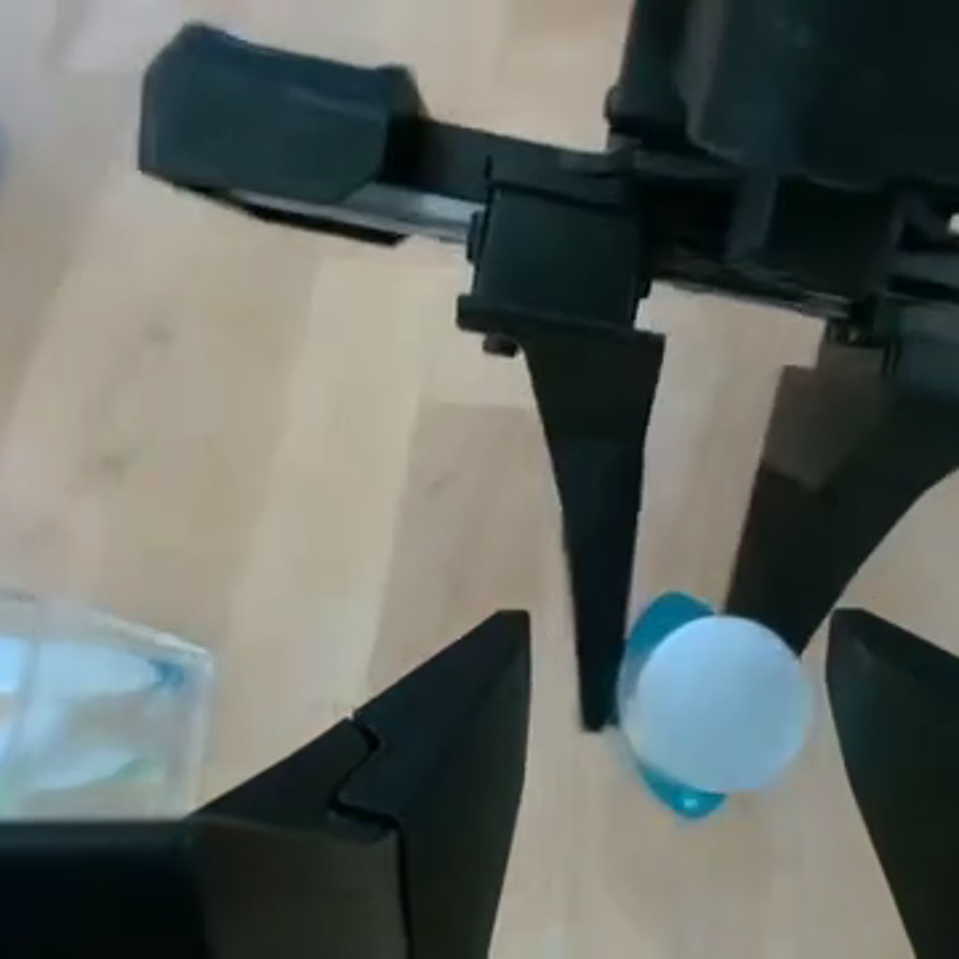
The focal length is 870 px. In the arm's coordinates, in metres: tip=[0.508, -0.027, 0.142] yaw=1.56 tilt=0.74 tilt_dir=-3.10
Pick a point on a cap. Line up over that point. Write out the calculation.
Cap: pixel (715, 707)
Where the gripper would land: (675, 638)
Offset right in the picture ≈ 0.004 m
Offset up in the picture ≈ -0.009 m
Picture right, in the arm's axes = (cos(yaw), sin(yaw)) = (cos(1.56), sin(1.56)) = (0.011, 1.000)
Picture up, in the arm's axes = (-sin(yaw), cos(yaw)) = (-1.000, 0.011)
Move = offset right × picture right + offset up × picture up = 0.004 × (0.011, 1.000) + (-0.009) × (-1.000, 0.011) = (0.009, 0.004) m
Target = tip + move = (0.508, -0.027) + (0.009, 0.004) = (0.517, -0.023) m
Length of the move = √(0.009² + 0.004²) = 0.010 m
Lined up to begin with (within 0.02 m)? 0.010 < 0.02, so yes
